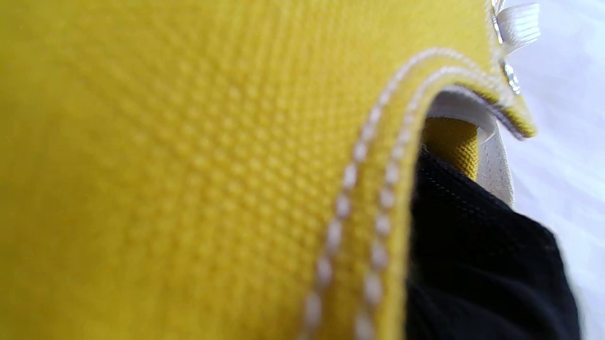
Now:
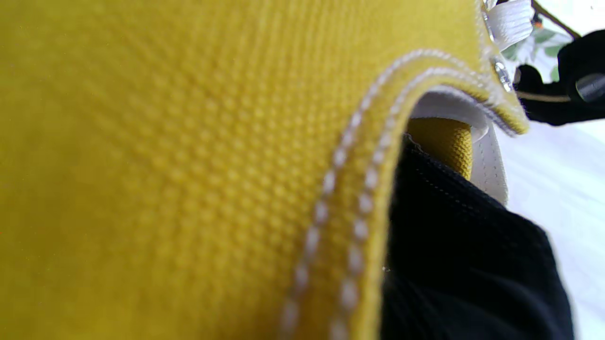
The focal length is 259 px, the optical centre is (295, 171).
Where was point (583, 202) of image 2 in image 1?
out of view
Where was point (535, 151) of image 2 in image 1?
out of view
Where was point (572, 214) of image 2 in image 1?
out of view
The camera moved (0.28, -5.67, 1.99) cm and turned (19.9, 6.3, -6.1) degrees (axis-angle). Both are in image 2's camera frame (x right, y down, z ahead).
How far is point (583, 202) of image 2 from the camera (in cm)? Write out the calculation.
Same point in image 1: out of view, so can't triangulate
Estimated depth ≈ 48.5 cm
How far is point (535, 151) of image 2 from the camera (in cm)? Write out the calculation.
Same point in image 1: out of view, so can't triangulate
Estimated depth ≈ 52.6 cm
